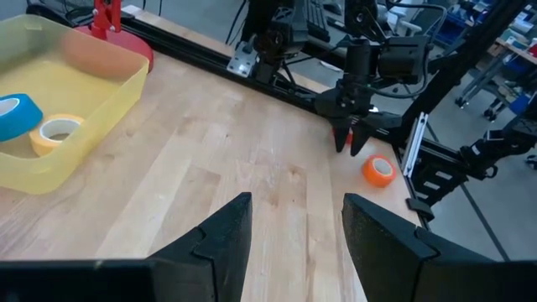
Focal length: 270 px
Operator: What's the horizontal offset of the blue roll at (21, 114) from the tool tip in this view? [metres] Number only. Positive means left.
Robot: 0.293
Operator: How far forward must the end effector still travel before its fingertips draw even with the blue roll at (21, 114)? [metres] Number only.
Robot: 0.204
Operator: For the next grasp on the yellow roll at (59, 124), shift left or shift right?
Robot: left
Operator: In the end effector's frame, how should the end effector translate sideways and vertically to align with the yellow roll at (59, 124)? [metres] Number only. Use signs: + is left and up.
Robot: 0.274, -0.024
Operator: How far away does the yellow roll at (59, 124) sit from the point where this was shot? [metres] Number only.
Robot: 0.334
